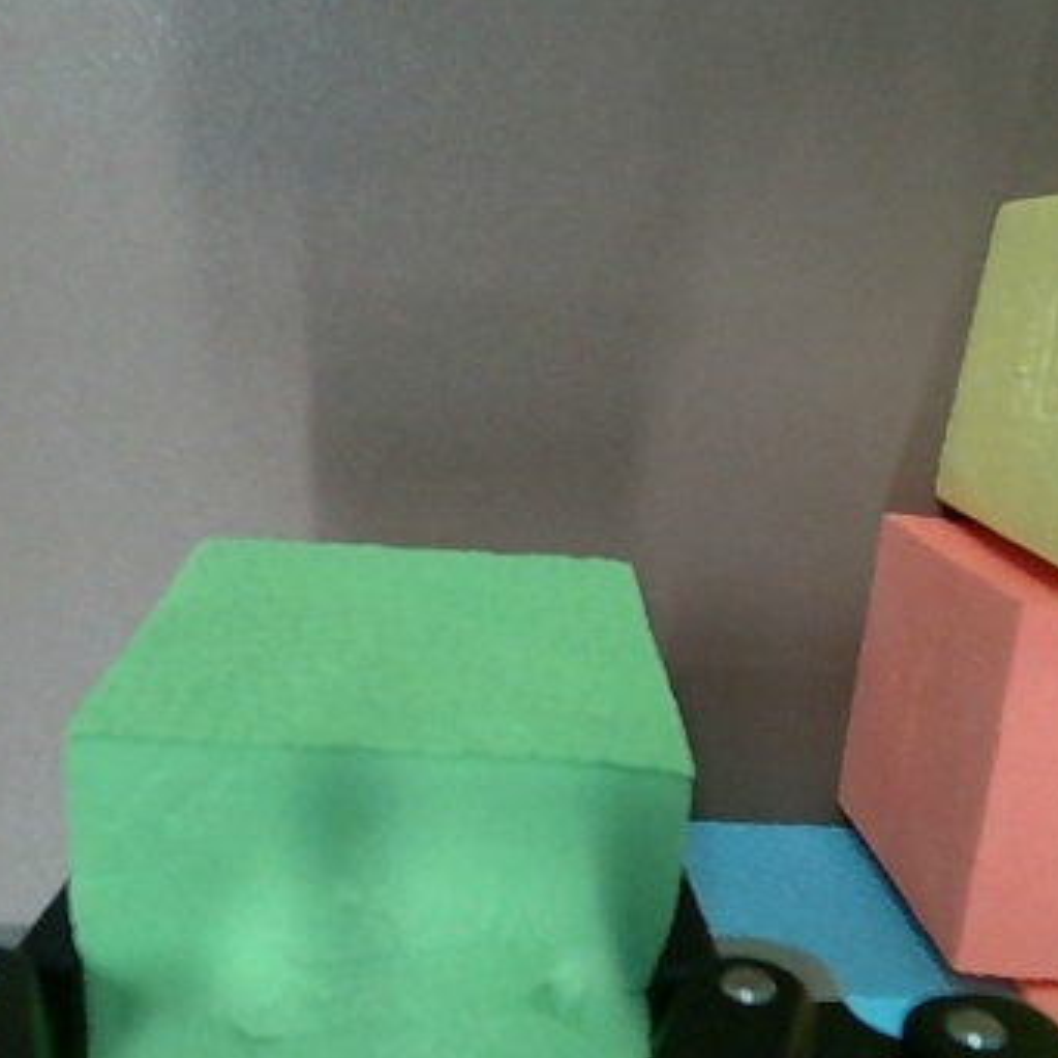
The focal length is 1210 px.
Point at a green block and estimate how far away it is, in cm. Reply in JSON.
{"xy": [383, 780], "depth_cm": 11.2}
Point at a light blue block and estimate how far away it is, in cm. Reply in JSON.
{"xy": [811, 888], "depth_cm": 22.3}
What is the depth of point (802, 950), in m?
0.203
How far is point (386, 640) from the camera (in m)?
0.135
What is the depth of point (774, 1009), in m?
0.110
